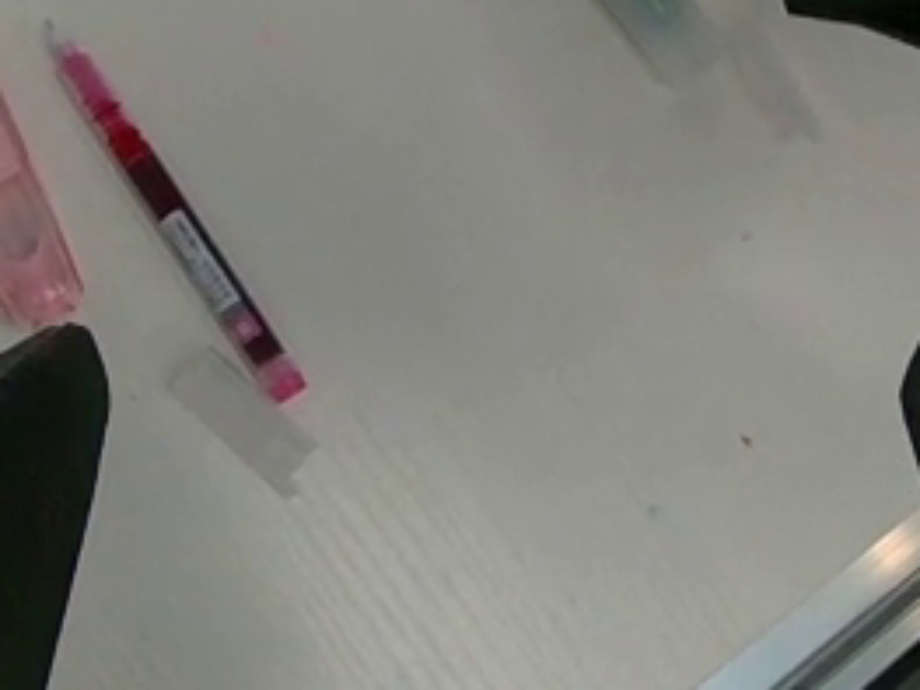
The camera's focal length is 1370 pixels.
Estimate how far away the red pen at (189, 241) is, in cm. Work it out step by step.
Actual span ≈ 12.3 cm
Edge pixels: (47, 25), (292, 397)
Span in the image = √((292 − 47)² + (397 − 25)²) = 445 px
Depth = focal length × actual span / span in the image = 1370 × 12.3 / 445 = 37.9 cm
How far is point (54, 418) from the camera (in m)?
0.136
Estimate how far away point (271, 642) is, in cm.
34.6
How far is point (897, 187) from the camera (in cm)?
44.2
